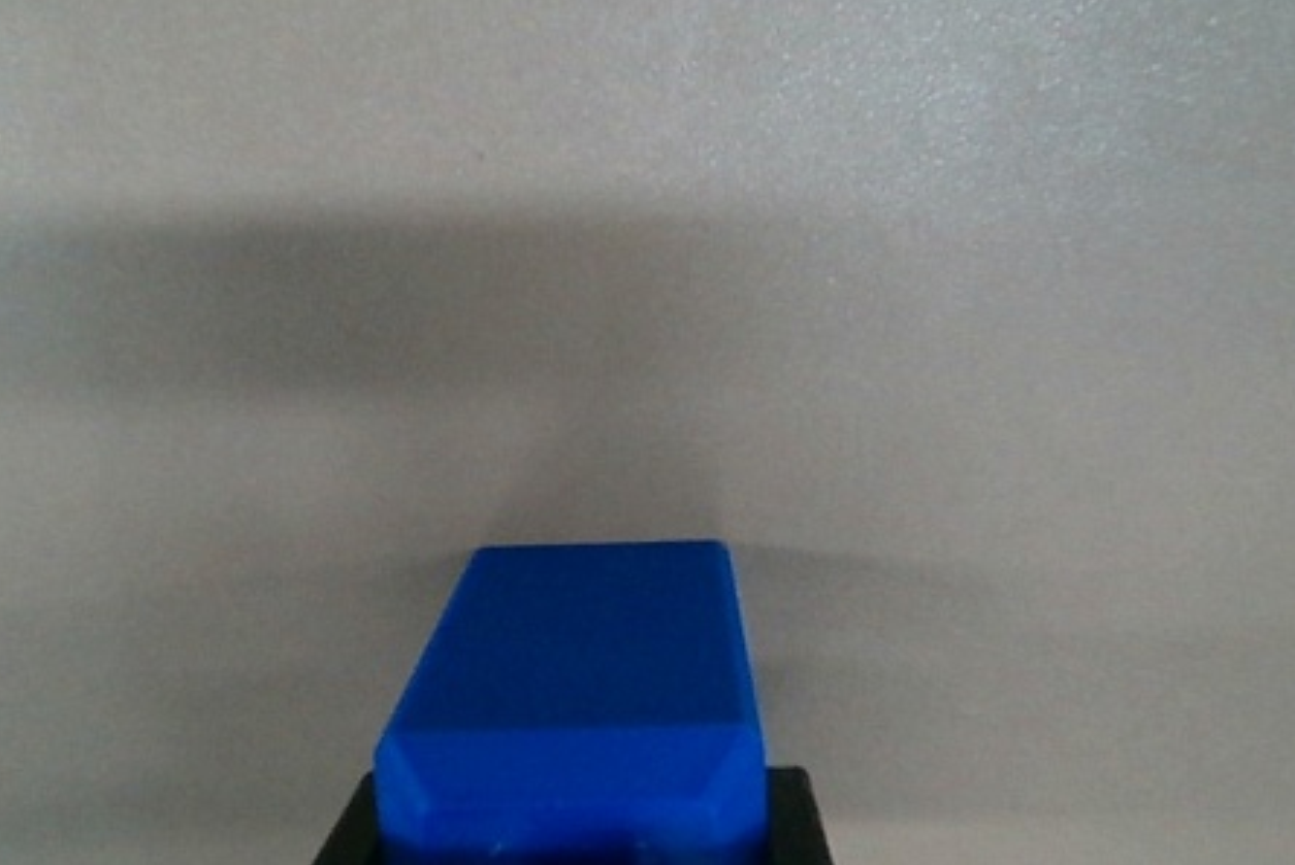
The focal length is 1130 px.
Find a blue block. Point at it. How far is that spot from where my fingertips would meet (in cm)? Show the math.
Where the fingertips would meet: pixel (594, 798), depth ≈ 15.5 cm
Blue block: pixel (571, 767), depth ≈ 12.9 cm
Forward = object depth − fingertip depth = 12.9 − 15.5 = -2.6 cm
Right of the fingertips ≈ -0.1 cm
Down from the fingertips ≈ -1.2 cm
Total distance = √(forward² + right² + down²) = √((-2.6)² + (-0.1)² + (-1.2)²) = 2.9 cm
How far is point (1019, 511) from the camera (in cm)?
19.3
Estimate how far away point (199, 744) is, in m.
0.20
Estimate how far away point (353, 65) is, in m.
0.18
